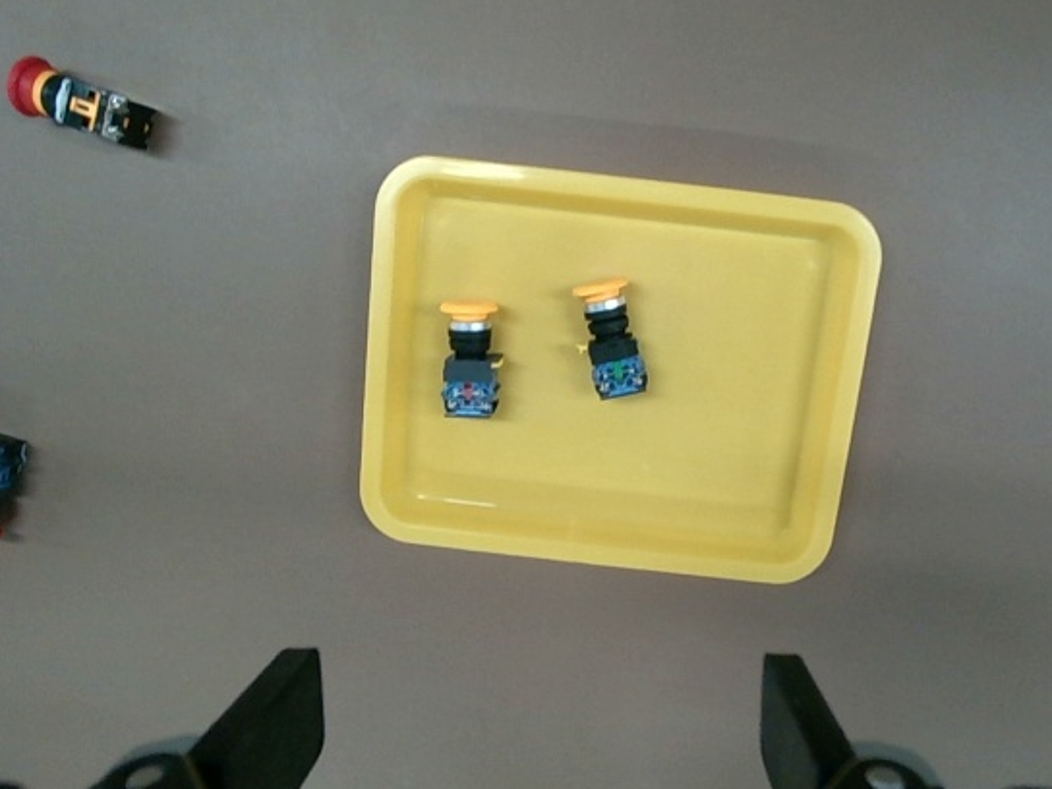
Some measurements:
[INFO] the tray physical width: 33.4cm
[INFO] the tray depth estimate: 54.8cm
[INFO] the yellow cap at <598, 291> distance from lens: 49.7cm
